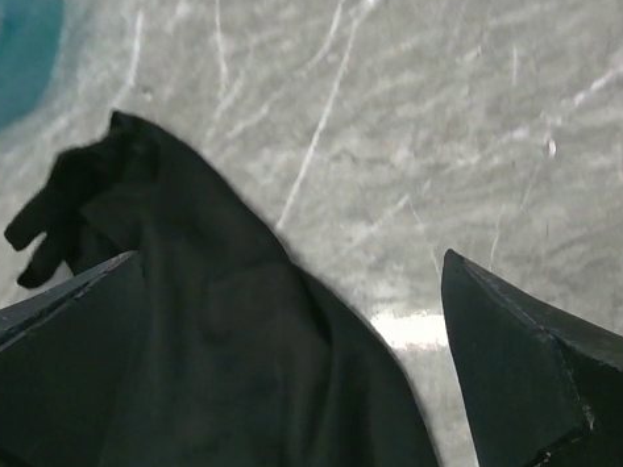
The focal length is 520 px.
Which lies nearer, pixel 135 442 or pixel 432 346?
pixel 432 346

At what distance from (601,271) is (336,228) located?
15.1cm

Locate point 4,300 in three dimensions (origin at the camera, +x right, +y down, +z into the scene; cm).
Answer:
(-29.9, 6.5, 50.3)

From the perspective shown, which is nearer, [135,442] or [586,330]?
[586,330]

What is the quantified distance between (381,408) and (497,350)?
0.623 ft

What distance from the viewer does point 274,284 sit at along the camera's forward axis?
0.330 meters

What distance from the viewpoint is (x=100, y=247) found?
412 mm

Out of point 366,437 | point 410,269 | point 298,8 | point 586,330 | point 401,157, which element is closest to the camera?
point 586,330

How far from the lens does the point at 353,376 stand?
288 millimetres

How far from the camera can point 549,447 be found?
8.4cm

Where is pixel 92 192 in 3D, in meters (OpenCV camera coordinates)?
(-0.184, -0.034, 0.432)

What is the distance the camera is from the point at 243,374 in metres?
0.323

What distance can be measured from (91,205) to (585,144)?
0.362 metres

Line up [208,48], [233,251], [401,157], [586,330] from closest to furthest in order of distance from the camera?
[586,330] → [401,157] → [233,251] → [208,48]

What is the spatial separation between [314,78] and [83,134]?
0.906 feet

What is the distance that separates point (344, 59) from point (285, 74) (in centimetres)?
5.2

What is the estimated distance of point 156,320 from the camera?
0.365m

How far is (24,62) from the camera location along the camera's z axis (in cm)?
56.0

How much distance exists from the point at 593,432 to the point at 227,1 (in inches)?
18.98

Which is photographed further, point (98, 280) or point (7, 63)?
point (7, 63)

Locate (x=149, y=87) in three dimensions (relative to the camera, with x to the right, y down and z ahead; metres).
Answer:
(-0.157, -0.141, 0.491)

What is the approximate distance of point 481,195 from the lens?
29.2 centimetres

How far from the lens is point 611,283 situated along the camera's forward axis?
24.7 cm
